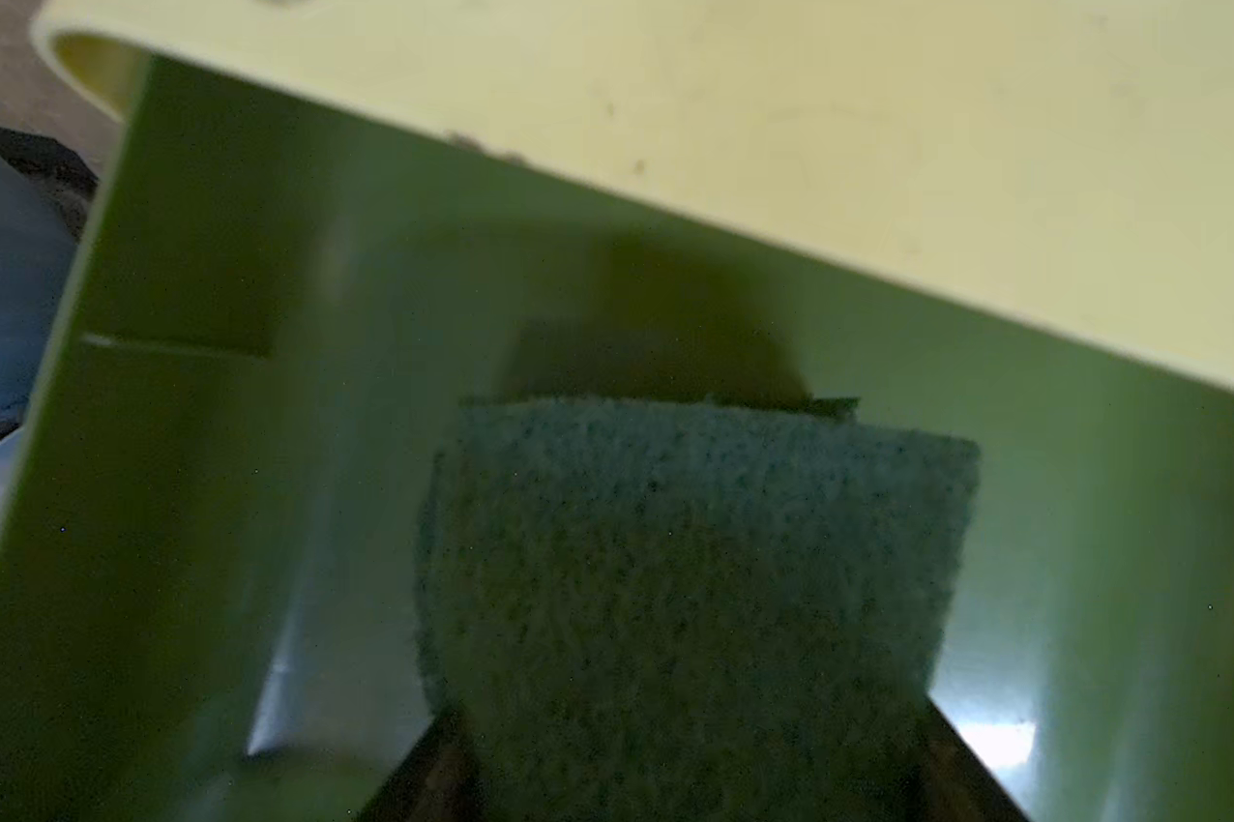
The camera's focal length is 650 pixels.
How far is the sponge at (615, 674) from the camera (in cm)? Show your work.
Actual size ≈ 6.0 cm
Edge pixels: (425, 674), (929, 674)
Apparent size = 929 - 425 = 504 px
Depth = focal length · actual size / apparent size = 650 · 6.0 / 504 = 7.7 cm
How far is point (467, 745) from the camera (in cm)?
7.8
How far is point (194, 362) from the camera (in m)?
0.101
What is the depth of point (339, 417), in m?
0.125
